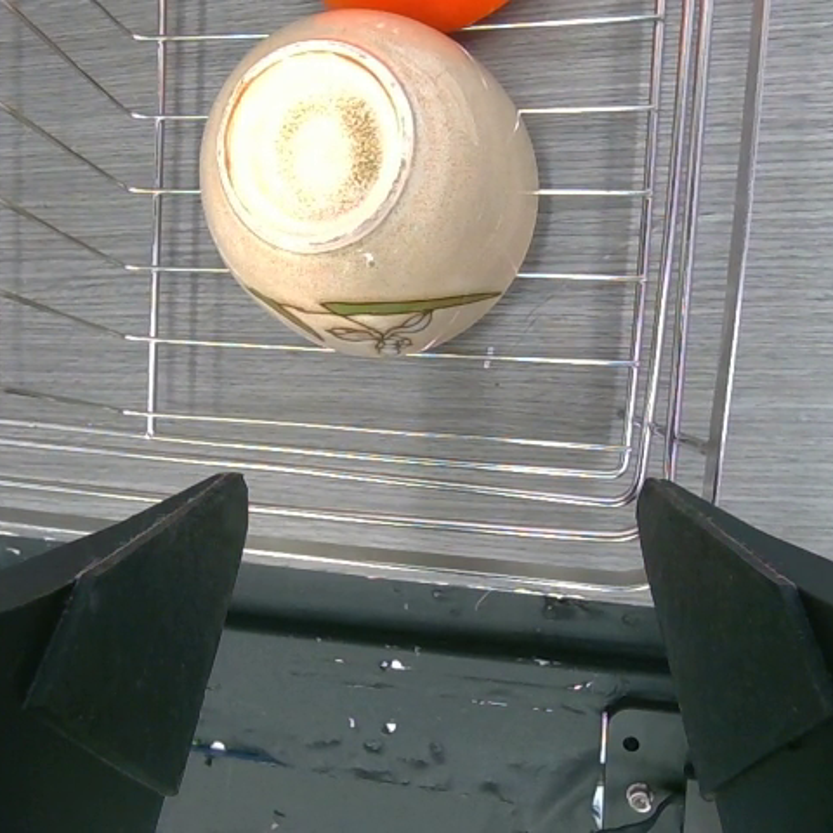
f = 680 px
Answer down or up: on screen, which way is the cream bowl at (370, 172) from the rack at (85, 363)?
up
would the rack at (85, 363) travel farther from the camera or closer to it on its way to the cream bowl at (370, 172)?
closer
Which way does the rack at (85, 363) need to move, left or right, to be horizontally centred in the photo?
right
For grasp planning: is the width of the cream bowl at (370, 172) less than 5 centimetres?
no
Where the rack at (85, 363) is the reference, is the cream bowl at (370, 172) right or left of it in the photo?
right
